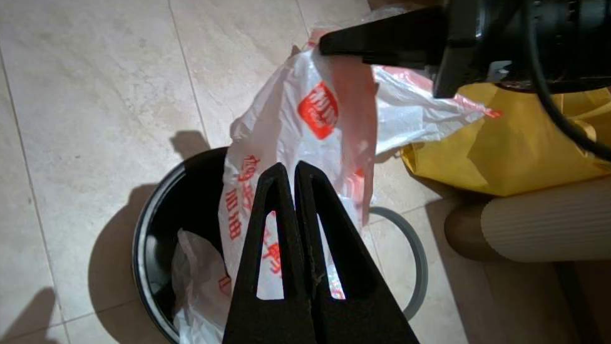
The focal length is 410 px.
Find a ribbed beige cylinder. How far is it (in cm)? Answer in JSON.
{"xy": [583, 221], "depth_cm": 66.6}
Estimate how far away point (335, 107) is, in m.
0.279
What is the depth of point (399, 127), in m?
0.700
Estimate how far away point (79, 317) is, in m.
0.641
